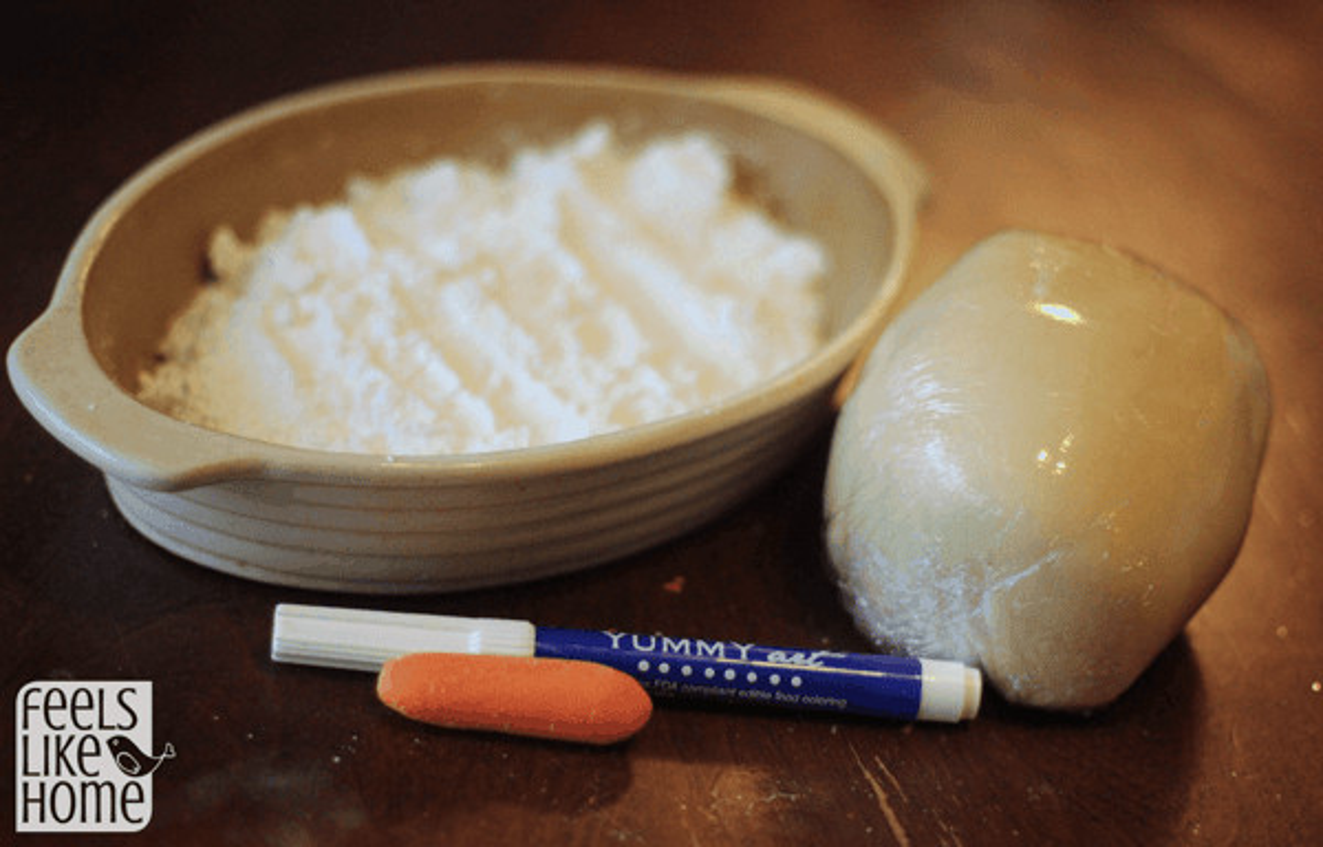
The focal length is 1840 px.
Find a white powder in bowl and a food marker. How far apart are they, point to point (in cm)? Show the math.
White powder in bowl: pixel (497, 303), depth ≈ 42.2 cm
Food marker: pixel (642, 658), depth ≈ 35.7 cm
Difference across the image ≈ 8.1 cm
Depth difference = 42.2 − 35.7 = 6.5 cm
Distance = √(difference across the image² + depth difference²) = √(8.1² + 6.5²) = 10.4 cm
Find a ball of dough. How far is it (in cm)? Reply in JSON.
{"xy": [1046, 466], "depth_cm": 34.6}
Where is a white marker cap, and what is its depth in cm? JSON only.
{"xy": [386, 636], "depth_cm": 35.5}
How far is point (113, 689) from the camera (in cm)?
35.4
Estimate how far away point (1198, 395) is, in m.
0.36
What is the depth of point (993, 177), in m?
0.57
